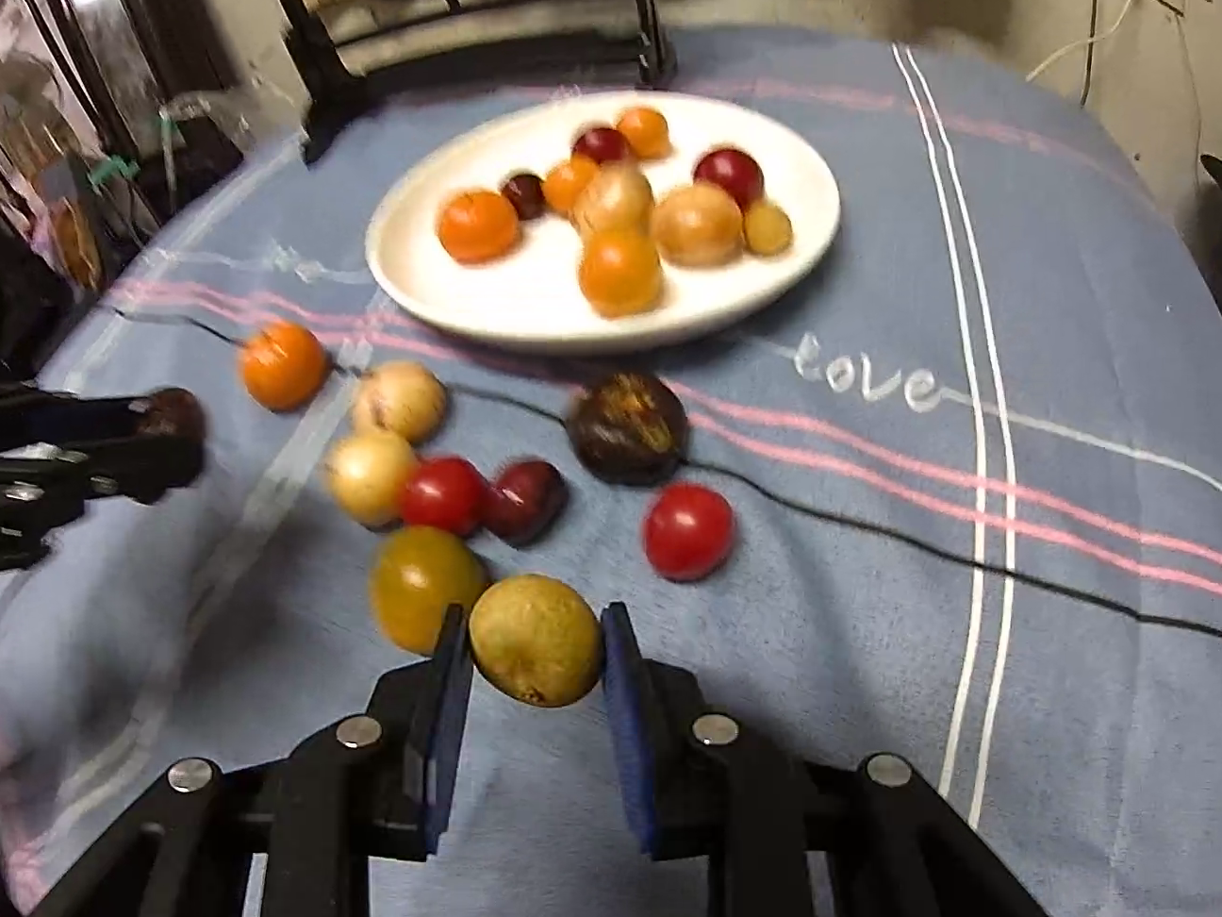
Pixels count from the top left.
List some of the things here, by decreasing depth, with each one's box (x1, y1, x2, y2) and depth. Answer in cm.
white oval plate: [366, 92, 840, 355]; 27.8 cm
pale yellow fruit: [571, 163, 653, 239]; 25.9 cm
pale yellow fruit: [352, 361, 447, 443]; 23.5 cm
pale yellow fruit: [324, 430, 418, 528]; 21.0 cm
red tomato: [400, 457, 488, 537]; 20.6 cm
red tomato: [642, 483, 735, 581]; 17.7 cm
pale yellow fruit: [469, 575, 602, 708]; 10.4 cm

